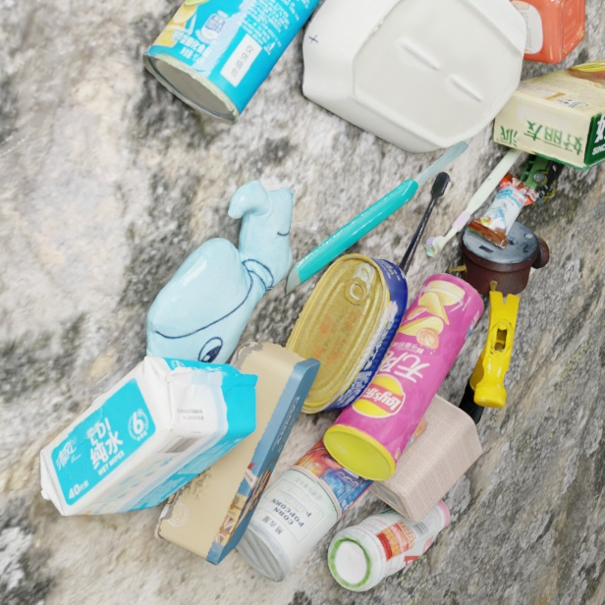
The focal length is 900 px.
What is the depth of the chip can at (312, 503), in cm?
86.7
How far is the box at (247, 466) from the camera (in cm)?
71.8
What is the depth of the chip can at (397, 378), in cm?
87.0
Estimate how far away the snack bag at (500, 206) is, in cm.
96.3
